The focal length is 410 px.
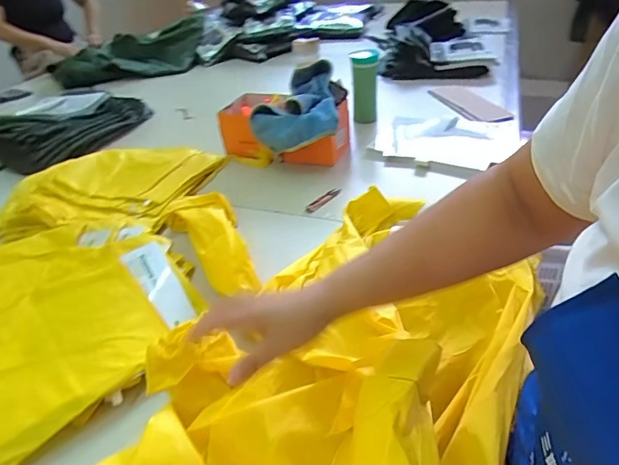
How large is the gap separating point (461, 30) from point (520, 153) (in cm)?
202.1

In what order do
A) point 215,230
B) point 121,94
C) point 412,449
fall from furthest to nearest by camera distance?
1. point 121,94
2. point 215,230
3. point 412,449

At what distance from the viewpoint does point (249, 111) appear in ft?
3.401

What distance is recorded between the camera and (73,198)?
920 millimetres

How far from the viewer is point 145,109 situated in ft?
4.371

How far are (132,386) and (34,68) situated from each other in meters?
2.056

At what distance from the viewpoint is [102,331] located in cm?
57.1

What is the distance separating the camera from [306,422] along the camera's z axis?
0.429 m

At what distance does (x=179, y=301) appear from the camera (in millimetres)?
628

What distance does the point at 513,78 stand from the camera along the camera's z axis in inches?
60.81

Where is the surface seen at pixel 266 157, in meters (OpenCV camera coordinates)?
(-0.115, -0.200, 1.085)

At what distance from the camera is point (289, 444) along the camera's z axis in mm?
420

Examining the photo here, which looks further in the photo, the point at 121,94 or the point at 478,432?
the point at 121,94

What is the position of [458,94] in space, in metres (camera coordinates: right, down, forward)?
(0.541, -0.501, 1.475)

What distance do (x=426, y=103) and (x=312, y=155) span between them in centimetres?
55.7

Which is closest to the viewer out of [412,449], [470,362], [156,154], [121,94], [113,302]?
[412,449]

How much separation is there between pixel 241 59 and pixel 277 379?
178.0 cm

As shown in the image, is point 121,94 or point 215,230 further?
point 121,94

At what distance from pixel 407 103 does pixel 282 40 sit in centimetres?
101.0

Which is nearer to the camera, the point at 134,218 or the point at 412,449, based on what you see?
the point at 412,449

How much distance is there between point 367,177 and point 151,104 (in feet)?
2.642

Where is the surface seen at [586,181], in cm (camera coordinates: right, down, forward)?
(17.3, -3.2, 25.1)

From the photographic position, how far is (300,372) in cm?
49.1
